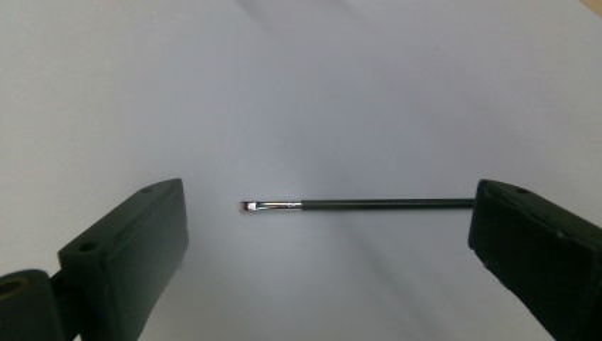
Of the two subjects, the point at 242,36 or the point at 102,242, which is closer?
the point at 102,242

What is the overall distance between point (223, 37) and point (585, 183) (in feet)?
0.810

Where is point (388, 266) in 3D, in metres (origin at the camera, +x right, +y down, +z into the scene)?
(0.048, 0.053, 0.169)

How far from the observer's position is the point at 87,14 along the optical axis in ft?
0.731

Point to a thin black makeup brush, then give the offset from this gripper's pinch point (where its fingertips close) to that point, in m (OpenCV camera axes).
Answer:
(355, 205), offset (0.023, 0.014, 0.064)

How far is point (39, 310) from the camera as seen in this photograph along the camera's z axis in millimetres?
44

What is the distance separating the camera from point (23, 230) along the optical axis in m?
0.177

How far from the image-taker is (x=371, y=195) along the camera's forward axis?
0.181m

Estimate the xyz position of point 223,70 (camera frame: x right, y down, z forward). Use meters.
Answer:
(-0.052, -0.067, 0.208)

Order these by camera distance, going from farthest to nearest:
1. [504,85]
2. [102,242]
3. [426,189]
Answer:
[504,85] → [426,189] → [102,242]

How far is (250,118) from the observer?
19.7 centimetres

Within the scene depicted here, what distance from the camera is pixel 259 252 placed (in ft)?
0.563

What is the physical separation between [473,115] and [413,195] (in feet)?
0.222

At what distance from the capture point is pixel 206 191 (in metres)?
0.183

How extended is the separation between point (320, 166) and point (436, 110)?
8.4cm

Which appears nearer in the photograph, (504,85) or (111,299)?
(111,299)

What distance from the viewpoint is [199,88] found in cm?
20.4

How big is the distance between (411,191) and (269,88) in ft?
0.361
